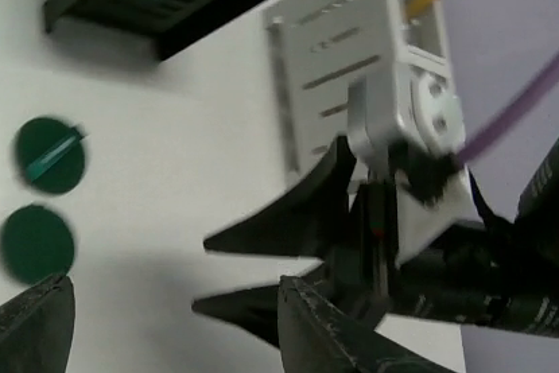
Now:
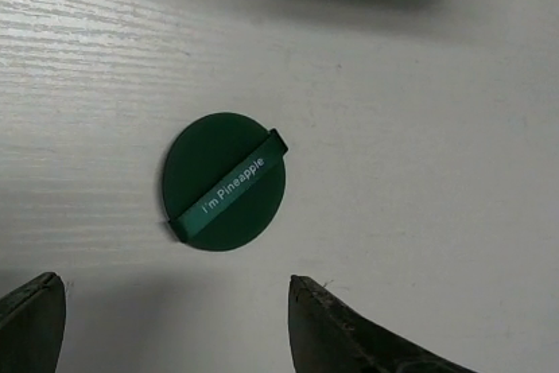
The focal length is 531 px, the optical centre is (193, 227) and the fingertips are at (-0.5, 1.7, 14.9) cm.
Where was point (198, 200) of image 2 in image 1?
[36, 159]
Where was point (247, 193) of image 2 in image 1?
[63, 157]
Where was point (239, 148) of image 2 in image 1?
[55, 135]
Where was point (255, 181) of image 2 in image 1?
[67, 151]
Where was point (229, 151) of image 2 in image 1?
[50, 136]
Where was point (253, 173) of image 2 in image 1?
[66, 147]
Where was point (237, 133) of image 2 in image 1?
[53, 128]
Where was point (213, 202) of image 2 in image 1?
[45, 160]
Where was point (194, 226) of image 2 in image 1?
[36, 173]
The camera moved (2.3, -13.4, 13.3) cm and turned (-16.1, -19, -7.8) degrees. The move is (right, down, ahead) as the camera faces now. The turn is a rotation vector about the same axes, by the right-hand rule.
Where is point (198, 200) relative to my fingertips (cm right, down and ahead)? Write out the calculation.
In image 1: (36, 159)
Lens distortion: small
With the camera's turn undone = (36, 159) rotated by (16.1, 19, 7.8) degrees = (233, -8)
Disparity in y = -8 - 200 = -208 px
Pixels from centre = -8 - 227 = -235 px
Depth = (focal length * move down - pixels from centre * move ahead) / disparity = (531 * (-13.4) - (-235) * 13.3) / (-208) = (-7115.4 - (-3125.5)) / (-208) = -3989.9 / (-208) = 19.2 cm
Right of the camera = (x - centre x) * depth / focal length = (198 - 193) * 19.2 / 531 = 0.2 cm
Down from the camera = (y - centre y) * depth / focal length = (200 - 227) * 19.2 / 531 = -1.0 cm
From the fingertips = (right, down, depth) - fingertips = (0.2, -1.0, 19.2) - (-0.5, 1.7, 14.9) = (0.7, -2.7, 4.3) cm
If I closed now, would that point be between the fingertips? no
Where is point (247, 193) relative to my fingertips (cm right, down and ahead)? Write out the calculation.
In image 1: (63, 157)
Lens distortion: small
With the camera's turn undone = (63, 157) rotated by (16.1, 19, 7.8) degrees = (261, -9)
Disparity in y = -9 - 193 = -202 px
Pixels from centre = -9 - 227 = -236 px
Depth = (focal length * move down - pixels from centre * move ahead) / disparity = (531 * (-13.4) - (-236) * 13.3) / (-202) = (-7115.4 - (-3138.8)) / (-202) = -3976.6 / (-202) = 19.7 cm
Right of the camera = (x - centre x) * depth / focal length = (247 - 193) * 19.7 / 531 = 2.0 cm
Down from the camera = (y - centre y) * depth / focal length = (193 - 227) * 19.7 / 531 = -1.3 cm
From the fingertips = (right, down, depth) - fingertips = (2.0, -1.3, 19.7) - (-0.5, 1.7, 14.9) = (2.5, -3.0, 4.8) cm
If I closed now, would that point be between the fingertips? no
